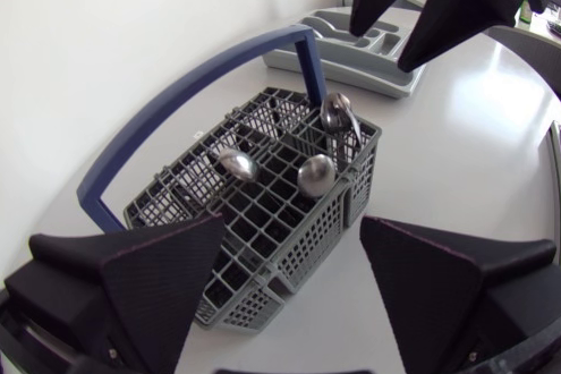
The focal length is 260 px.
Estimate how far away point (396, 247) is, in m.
0.077
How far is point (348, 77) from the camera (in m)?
0.452
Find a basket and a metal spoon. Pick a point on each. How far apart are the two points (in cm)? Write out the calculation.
Basket: at (285, 227), depth ≈ 17.4 cm
Metal spoon: at (317, 172), depth ≈ 16.3 cm
Offset across the image ≈ 4.4 cm
Depth offset = 17.4 - 16.3 = 1.1 cm
Total distance = √(offset across the image² + depth offset²) = √(4.4² + 1.1²) = 4.5 cm
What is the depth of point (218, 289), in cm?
15.3
